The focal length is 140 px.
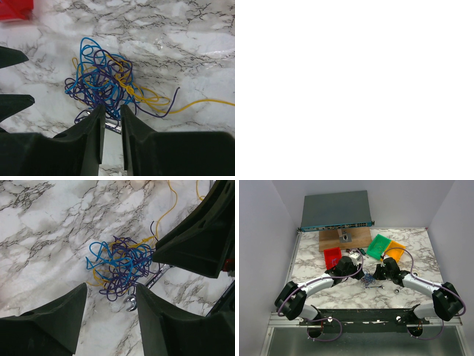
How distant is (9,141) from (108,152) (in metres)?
0.220

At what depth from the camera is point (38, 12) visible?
254mm

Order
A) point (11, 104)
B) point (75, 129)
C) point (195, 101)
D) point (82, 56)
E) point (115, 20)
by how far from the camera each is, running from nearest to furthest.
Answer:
point (75, 129) → point (11, 104) → point (195, 101) → point (115, 20) → point (82, 56)

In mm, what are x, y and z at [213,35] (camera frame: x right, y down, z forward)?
(103, -57, 154)

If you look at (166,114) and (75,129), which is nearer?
(75,129)

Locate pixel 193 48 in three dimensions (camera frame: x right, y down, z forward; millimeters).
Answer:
(85, -46, 163)

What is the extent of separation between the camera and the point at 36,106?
29.2 cm

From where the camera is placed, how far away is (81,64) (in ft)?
0.729

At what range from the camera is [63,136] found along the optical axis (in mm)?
69

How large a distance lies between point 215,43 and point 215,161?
16.4 cm

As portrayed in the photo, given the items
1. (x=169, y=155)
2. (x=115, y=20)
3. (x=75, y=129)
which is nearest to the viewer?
(x=169, y=155)

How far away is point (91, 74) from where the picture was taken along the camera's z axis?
7.98 inches

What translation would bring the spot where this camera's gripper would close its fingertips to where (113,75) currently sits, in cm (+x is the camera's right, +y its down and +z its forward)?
(-0.1, -3.9, 5.4)

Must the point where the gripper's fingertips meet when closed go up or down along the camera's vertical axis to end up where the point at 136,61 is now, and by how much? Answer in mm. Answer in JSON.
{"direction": "up", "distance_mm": 57}

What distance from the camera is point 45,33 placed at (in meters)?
0.254

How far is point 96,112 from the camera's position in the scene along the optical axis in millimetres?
116

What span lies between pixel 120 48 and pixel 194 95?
11.3cm

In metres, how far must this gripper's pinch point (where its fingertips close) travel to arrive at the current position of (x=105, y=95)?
0.050

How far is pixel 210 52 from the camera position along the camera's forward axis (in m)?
0.157

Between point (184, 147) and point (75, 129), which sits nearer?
point (184, 147)

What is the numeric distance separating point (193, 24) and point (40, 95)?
27.9 centimetres

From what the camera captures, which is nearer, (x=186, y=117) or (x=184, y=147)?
(x=184, y=147)

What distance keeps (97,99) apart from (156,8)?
0.447ft

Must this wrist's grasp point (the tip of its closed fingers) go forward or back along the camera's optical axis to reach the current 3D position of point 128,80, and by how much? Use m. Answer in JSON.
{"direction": "forward", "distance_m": 0.047}

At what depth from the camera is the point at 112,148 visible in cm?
22.9

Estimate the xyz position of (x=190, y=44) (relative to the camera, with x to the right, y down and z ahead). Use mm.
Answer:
(83, -50, 164)

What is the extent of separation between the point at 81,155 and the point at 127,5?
0.190 m
